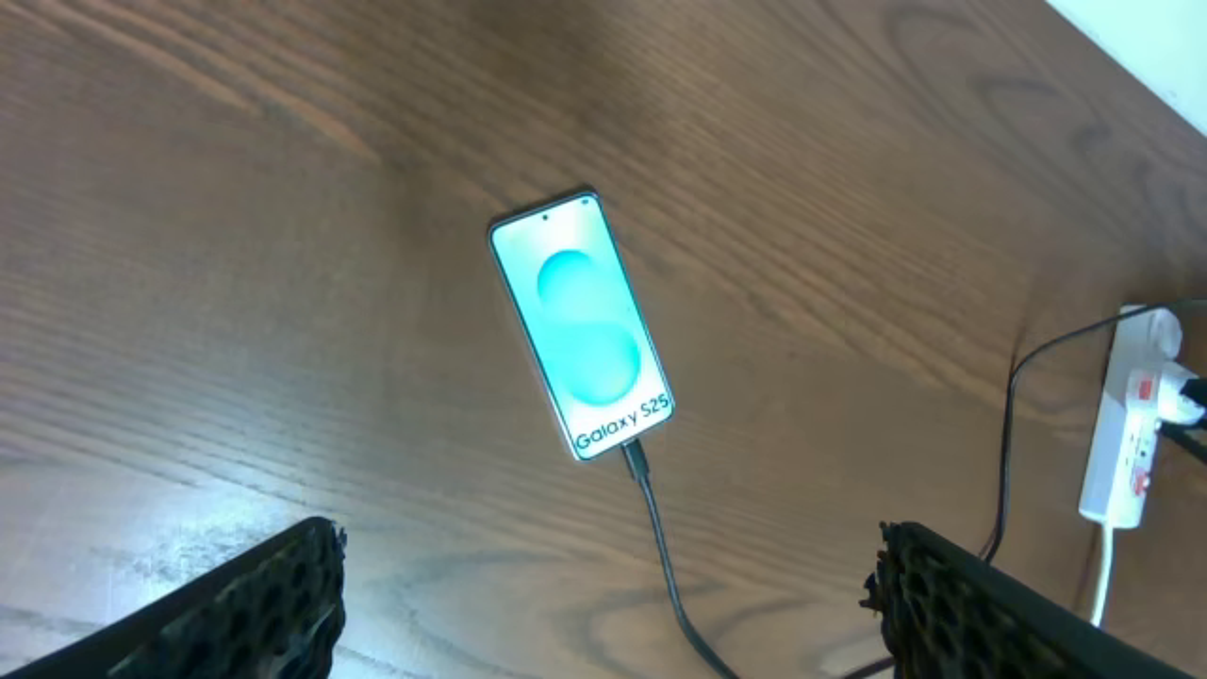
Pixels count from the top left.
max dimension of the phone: 14.5 centimetres.
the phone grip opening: 6.8 centimetres.
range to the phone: 34.8 centimetres.
